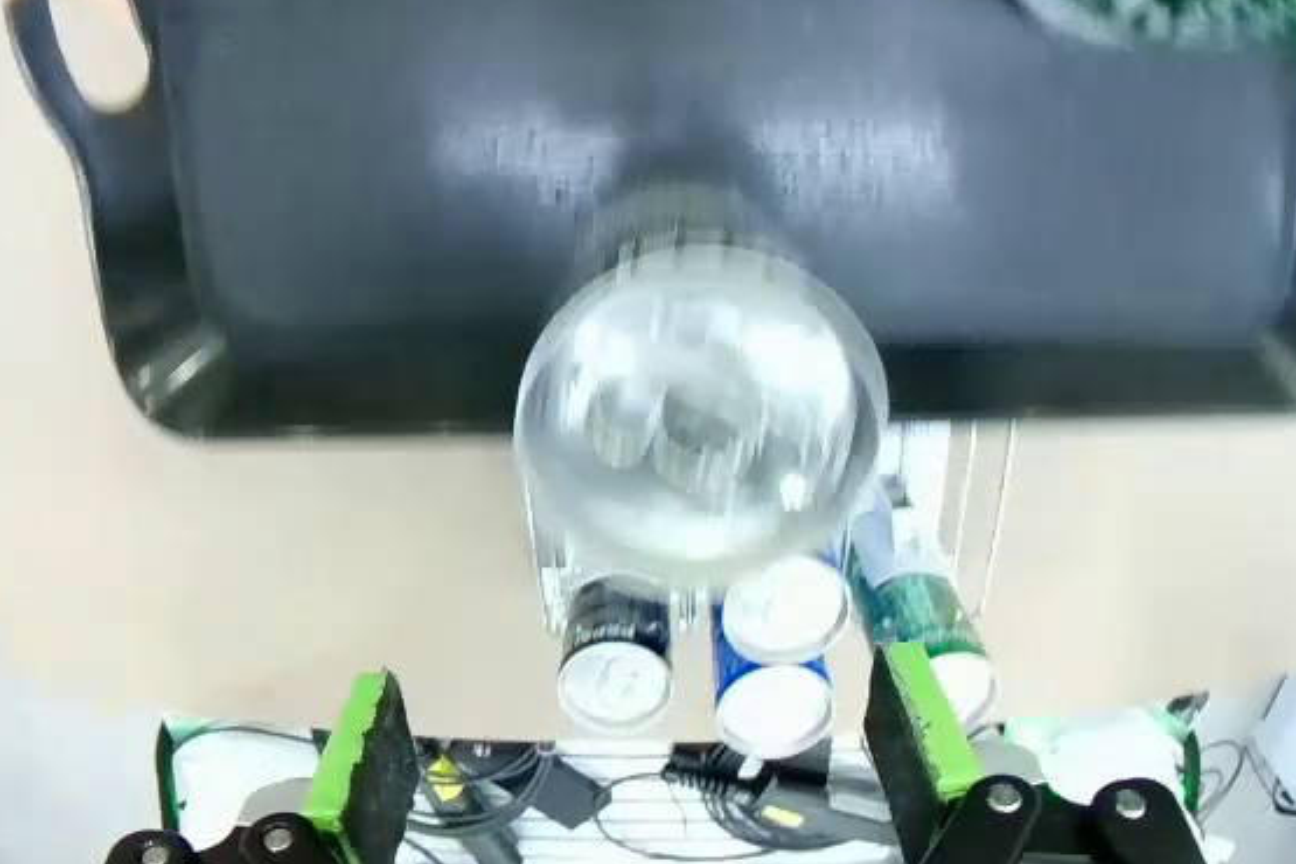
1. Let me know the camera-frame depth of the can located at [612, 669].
36.3 cm.
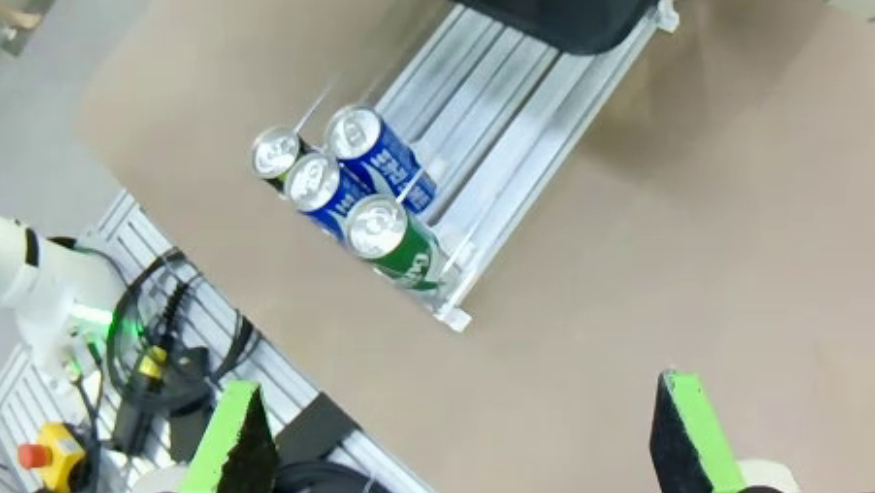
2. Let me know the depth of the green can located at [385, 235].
52.6 cm.
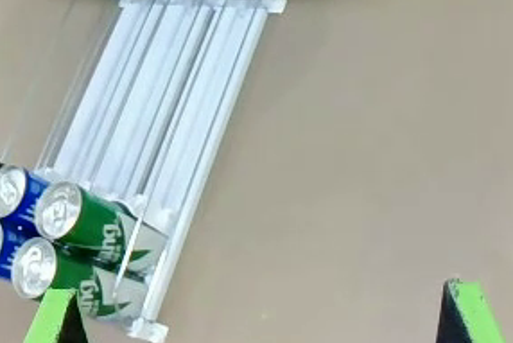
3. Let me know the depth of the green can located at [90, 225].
52.5 cm.
